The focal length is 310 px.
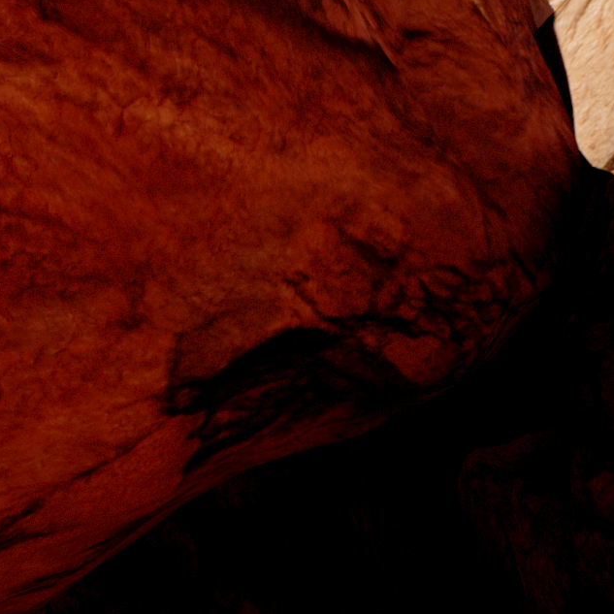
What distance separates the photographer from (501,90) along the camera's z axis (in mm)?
3325

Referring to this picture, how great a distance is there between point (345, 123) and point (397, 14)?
1824 millimetres

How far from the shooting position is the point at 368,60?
239 centimetres

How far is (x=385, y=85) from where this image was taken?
2601 mm

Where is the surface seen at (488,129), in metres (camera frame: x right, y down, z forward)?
(1.95, -1.91, 3.34)

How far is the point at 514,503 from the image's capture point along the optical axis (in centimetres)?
546

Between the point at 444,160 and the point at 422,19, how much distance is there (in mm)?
1538

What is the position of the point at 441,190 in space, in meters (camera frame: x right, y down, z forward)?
(1.21, -1.04, 2.78)

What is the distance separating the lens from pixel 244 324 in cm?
239

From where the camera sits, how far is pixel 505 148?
346 cm

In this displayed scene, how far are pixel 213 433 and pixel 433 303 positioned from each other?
2.56m

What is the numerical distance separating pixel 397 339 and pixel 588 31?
5074 mm

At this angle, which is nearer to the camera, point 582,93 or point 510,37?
point 510,37

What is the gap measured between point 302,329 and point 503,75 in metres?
3.61

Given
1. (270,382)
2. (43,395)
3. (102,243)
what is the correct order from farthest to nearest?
(270,382) → (43,395) → (102,243)

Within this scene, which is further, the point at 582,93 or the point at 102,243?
the point at 582,93

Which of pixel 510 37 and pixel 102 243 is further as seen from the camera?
pixel 510 37

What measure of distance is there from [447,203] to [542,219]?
1.87 metres

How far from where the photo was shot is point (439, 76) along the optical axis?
10.4 ft

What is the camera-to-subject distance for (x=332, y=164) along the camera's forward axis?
2171mm

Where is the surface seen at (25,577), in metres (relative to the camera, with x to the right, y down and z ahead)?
(-2.53, 2.44, 2.79)

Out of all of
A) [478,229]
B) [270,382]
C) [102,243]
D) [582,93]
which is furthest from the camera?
[582,93]

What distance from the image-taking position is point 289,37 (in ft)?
6.02
